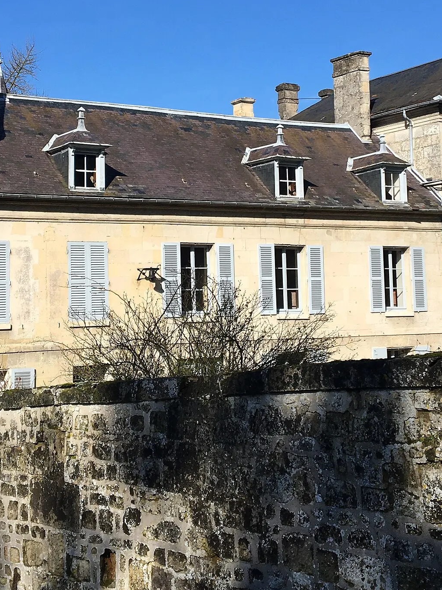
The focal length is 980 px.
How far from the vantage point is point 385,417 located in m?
4.71

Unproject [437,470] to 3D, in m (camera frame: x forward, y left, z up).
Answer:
(4.46, -0.95, -0.77)

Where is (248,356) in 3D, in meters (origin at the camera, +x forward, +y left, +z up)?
(11.54, -0.32, -0.70)

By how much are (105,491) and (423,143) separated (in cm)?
2129

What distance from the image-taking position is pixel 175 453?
6164 mm

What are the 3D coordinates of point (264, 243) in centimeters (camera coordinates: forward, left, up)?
(2292, -101, 119)

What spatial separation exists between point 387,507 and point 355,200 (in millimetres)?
20004

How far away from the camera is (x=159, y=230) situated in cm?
2187

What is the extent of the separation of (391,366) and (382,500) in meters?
0.65

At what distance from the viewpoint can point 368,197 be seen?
24713 mm

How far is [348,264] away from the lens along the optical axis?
942 inches

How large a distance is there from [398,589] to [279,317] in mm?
18090

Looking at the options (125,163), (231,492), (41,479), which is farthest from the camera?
(125,163)

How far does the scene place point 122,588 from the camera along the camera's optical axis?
6.72 metres

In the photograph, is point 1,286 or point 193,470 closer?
point 193,470

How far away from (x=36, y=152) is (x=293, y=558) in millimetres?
17727

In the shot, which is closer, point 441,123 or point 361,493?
point 361,493

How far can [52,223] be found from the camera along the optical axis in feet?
67.8

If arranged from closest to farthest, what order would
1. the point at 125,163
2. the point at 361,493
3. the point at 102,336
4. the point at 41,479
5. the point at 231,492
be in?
the point at 361,493 → the point at 231,492 → the point at 41,479 → the point at 102,336 → the point at 125,163

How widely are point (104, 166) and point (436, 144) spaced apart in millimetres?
9522

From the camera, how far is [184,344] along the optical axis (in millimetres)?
14258

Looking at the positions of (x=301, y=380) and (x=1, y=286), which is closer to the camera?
(x=301, y=380)

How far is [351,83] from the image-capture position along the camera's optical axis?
27800 mm
